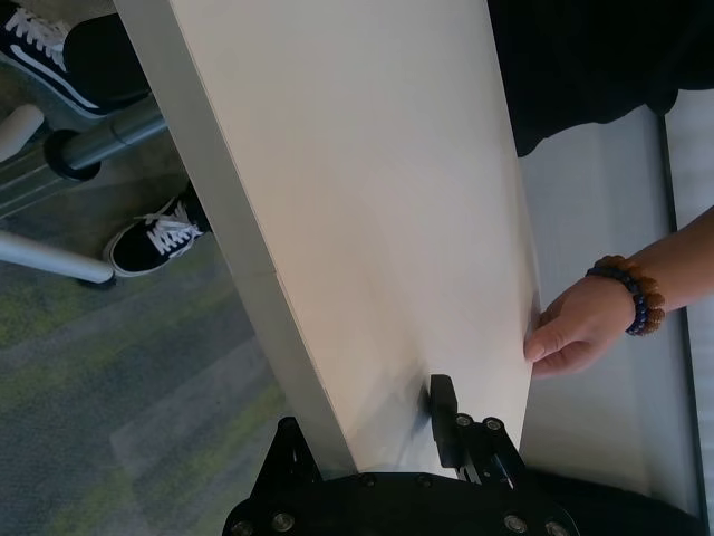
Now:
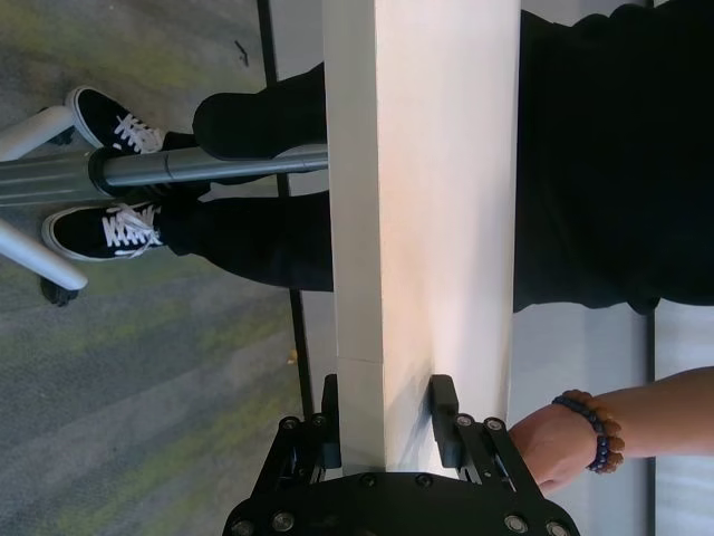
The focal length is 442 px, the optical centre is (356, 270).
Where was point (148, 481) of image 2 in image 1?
[250, 426]
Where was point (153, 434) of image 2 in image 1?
[245, 387]
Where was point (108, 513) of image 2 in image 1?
[226, 453]
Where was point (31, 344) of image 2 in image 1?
[138, 325]
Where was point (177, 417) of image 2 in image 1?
[260, 370]
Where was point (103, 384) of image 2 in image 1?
[198, 351]
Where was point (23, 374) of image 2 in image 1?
[139, 350]
